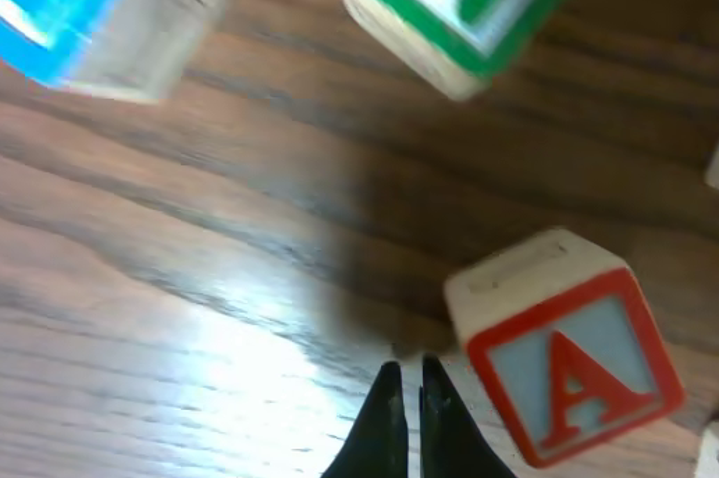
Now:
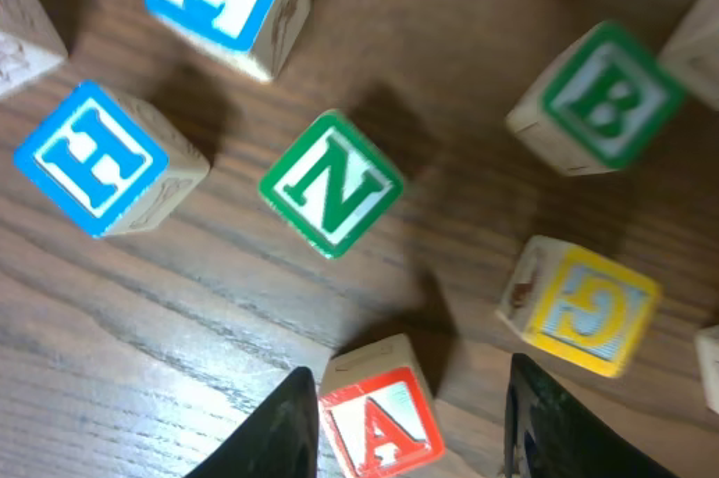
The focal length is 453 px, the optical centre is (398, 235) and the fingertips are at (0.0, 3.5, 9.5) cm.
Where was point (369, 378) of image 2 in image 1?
[549, 296]
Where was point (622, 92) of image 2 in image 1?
out of view
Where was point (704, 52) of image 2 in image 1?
out of view
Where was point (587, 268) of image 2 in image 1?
out of view
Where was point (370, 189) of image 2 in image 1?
out of view
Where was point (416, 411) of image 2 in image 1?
[637, 342]
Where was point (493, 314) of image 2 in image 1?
[700, 184]
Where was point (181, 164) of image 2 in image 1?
out of view
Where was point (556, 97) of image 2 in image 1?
out of view
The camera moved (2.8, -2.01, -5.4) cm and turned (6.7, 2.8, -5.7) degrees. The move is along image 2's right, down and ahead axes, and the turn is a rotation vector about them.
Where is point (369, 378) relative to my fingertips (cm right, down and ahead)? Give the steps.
Same point in image 1: (549, 296)
Lens distortion: small
Without the rotation = (549, 296) rotated by (-6.7, -2.8, 5.7) degrees = (519, 364)
Parallax in x = 519 − 369 = 150 px
Pixels from centre = 519 − 398 = 121 px
Depth = (focal length × move right − pixels from centre × move ahead) / parallax = (453 × 2.8 − 121 × (-5.4)) / 150 = (1268.4 − (-653.4)) / 150 = 1921.8 / 150 = 12.8 cm
Right of the camera = (x − centre x) × depth / focal length = (369 − 398) × 12.8 / 453 = -0.8 cm
Down from the camera = (y − centre y) × depth / focal length = (378 − 235) × 12.8 / 453 = 4.0 cm
Offset = (right, down, depth) − fingertips = (-0.8, 4.0, 12.8) − (0.0, 3.5, 9.5) = (-0.8, 0.5, 3.3) cm
Is that point where the fingertips would close? no
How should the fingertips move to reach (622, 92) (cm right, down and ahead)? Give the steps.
Same point in image 1: out of view, so can't triangulate
Depth ≈ 12.0 cm
Right of the camera = (x − centre x) × depth / focal length = (622 − 398) × 12.0 / 453 = 5.9 cm
Down from the camera = (y − centre y) × depth / focal length = (92 − 235) × 12.0 / 453 = -3.8 cm
Offset = (right, down, depth) − fingertips = (5.9, -3.8, 12.0) − (0.0, 3.5, 9.5) = (5.9, -7.3, 2.5) cm
Is that point where the fingertips would close? no
